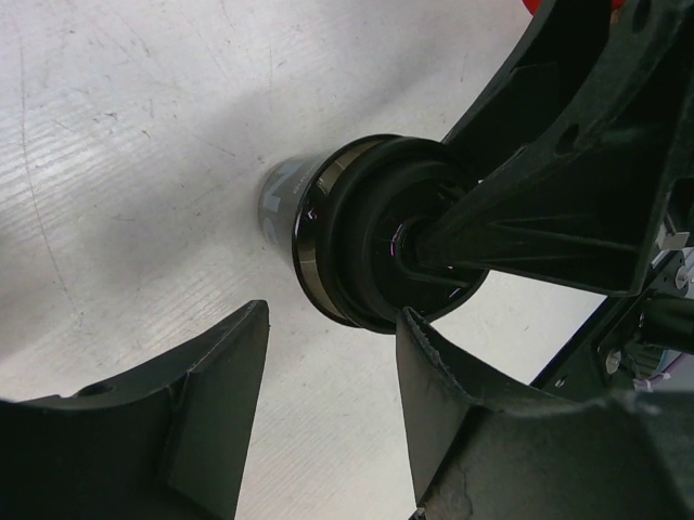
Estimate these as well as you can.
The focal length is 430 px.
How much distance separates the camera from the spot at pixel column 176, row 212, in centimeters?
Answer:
About 23.7 centimeters.
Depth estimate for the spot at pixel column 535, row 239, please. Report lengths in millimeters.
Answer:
About 155 millimeters.
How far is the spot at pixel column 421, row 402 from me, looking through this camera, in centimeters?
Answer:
About 10.0 centimeters.
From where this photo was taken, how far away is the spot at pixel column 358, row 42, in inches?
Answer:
About 10.9 inches.
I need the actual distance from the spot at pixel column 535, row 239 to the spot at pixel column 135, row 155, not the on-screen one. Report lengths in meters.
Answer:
About 0.198 meters.
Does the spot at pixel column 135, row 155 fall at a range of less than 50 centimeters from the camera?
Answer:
Yes.
